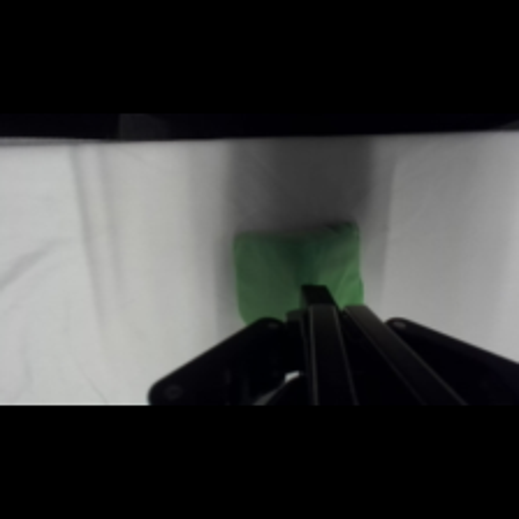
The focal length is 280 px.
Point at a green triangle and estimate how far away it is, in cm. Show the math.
Location: (290, 269)
Edges: (237, 278), (360, 267)
Apparent size = √((360 - 237)² + (278 - 267)²) = 123 px
Real size ≈ 9.3 cm
Depth = focal length × real size / apparent size = 280 × 9.3 / 123 = 21.2 cm
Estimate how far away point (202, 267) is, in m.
0.23
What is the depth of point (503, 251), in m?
0.22
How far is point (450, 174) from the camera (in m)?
0.21
